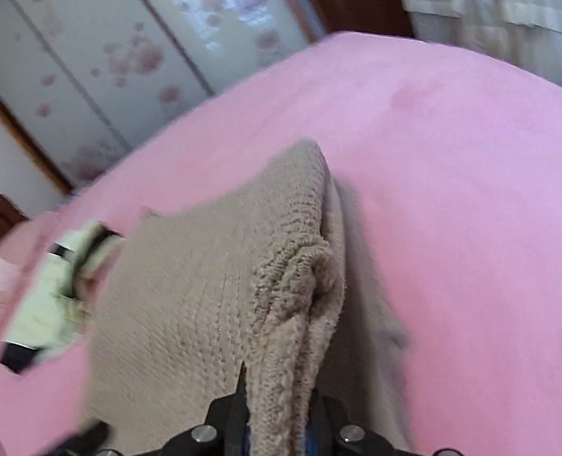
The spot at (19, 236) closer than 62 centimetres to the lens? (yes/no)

no

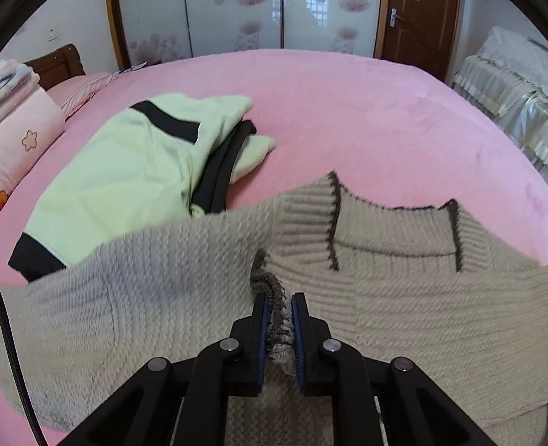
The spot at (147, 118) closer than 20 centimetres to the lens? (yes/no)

no

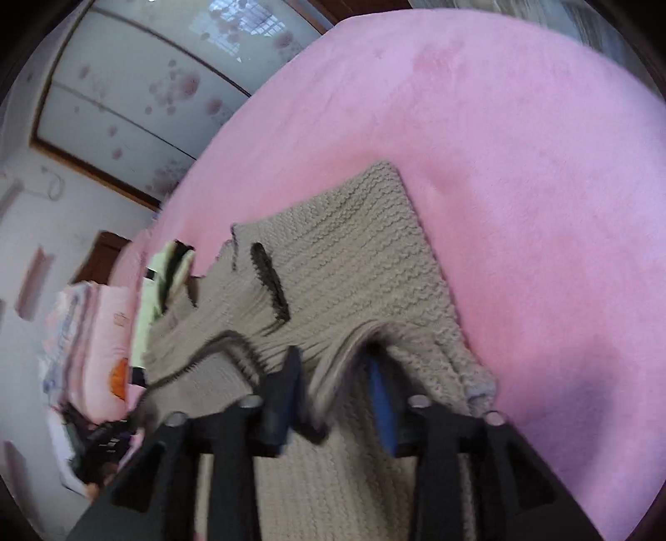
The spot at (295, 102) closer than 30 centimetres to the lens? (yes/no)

no

